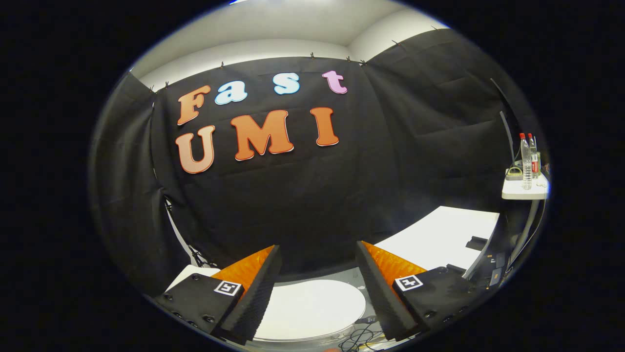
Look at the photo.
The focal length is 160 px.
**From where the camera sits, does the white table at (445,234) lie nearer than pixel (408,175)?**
yes

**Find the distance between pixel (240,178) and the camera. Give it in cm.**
101.7 centimeters

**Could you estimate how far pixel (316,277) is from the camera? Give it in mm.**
1333 millimeters

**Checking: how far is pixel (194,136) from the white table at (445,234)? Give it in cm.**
164.6 centimeters

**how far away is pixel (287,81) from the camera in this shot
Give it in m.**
1.030 meters

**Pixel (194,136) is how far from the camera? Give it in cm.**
85.9 centimeters

